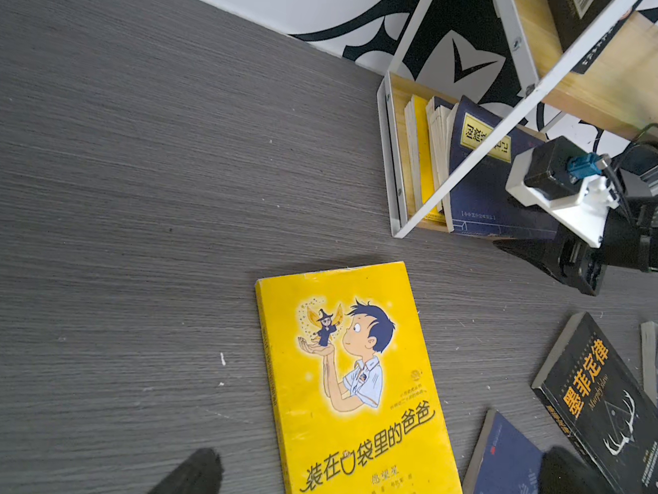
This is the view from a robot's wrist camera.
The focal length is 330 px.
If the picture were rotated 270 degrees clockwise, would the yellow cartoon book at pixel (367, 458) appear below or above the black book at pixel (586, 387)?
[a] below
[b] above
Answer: a
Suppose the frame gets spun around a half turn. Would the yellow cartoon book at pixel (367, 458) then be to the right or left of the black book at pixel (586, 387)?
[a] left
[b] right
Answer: b
